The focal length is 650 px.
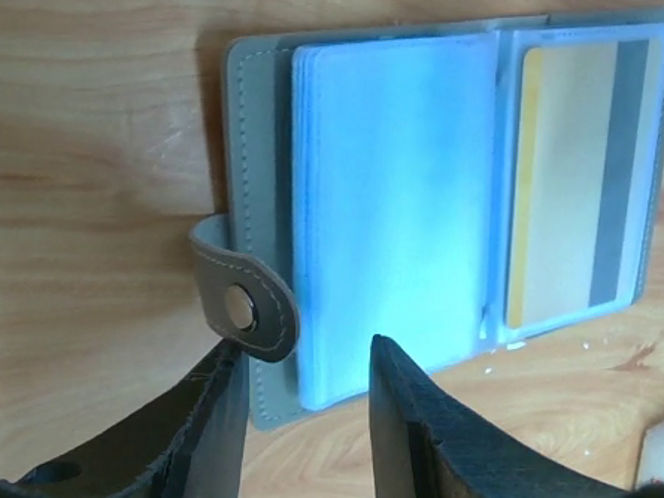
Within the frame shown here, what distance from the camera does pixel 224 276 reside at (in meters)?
0.140

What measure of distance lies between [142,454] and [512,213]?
139 mm

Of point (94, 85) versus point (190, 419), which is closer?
point (190, 419)

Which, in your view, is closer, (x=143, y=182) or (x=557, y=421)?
(x=143, y=182)

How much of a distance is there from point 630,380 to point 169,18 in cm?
23.0

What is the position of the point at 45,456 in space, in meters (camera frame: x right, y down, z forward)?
(-0.071, 0.051, 0.155)

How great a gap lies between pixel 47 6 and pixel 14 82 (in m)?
0.017

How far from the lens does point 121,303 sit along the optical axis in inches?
6.03

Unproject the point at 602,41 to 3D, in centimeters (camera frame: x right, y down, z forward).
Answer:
(7.7, -5.9, 18.8)

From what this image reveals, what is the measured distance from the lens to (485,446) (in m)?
0.084

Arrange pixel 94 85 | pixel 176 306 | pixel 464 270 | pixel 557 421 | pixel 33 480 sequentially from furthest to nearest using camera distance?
pixel 557 421, pixel 464 270, pixel 176 306, pixel 94 85, pixel 33 480

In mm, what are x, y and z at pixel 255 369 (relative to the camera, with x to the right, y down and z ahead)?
(-20, 31, 167)

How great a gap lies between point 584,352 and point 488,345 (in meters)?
0.067

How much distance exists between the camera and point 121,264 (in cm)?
15.1

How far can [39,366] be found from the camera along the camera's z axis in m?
0.148

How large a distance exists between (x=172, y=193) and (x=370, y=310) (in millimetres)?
61

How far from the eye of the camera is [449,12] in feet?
0.575

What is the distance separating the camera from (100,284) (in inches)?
5.88

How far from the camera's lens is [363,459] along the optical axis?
207 millimetres

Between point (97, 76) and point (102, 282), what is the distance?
1.83 inches

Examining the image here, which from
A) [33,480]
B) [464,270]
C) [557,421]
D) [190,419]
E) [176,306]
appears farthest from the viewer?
[557,421]

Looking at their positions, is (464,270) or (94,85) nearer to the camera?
(94,85)

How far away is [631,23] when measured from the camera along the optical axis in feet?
0.648
